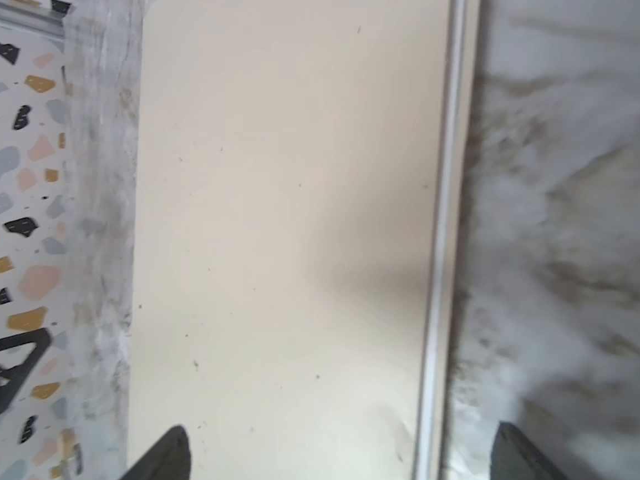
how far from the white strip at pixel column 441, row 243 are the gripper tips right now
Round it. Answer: 6 centimeters
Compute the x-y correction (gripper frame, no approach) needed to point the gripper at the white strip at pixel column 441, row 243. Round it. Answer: right by 3 centimeters; up by 3 centimeters
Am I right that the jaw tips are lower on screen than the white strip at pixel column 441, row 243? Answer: yes
